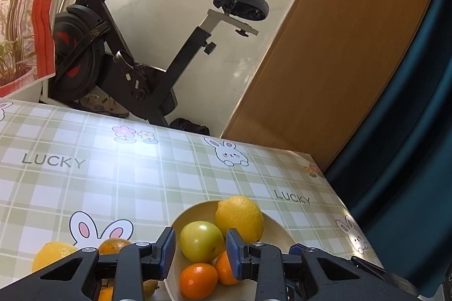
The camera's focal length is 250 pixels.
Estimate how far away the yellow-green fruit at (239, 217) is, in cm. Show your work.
Real size: about 5.7 cm
Edge pixels: (216, 212), (263, 223)
Size in the image = sqrt((263 - 216)^2 + (223 - 212)^2) = 48 px
Distance = focal length * real size / size in the image = 250 * 5.7 / 48 = 29.7 cm
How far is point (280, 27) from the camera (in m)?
0.478
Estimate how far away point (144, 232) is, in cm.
27.2
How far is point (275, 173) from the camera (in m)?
0.480
